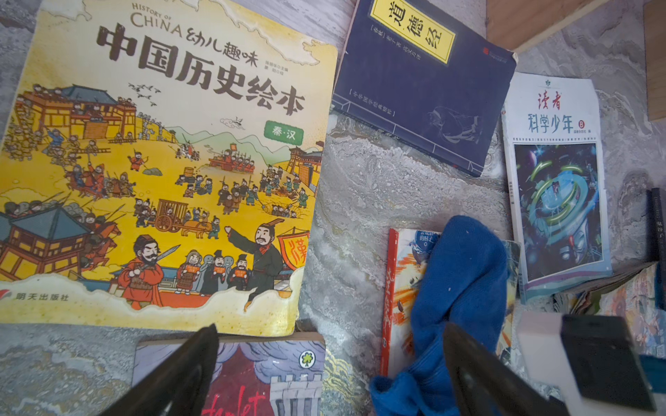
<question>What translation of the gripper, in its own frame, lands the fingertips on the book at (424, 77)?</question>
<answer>Right by 9.3 centimeters; up by 8.9 centimeters; forward by 19.7 centimeters.</answer>
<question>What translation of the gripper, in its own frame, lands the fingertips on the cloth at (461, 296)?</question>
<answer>Right by 12.2 centimeters; down by 8.2 centimeters; forward by 9.5 centimeters.</answer>
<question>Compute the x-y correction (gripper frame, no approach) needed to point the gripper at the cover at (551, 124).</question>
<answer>Right by 29.2 centimeters; up by 3.7 centimeters.</answer>
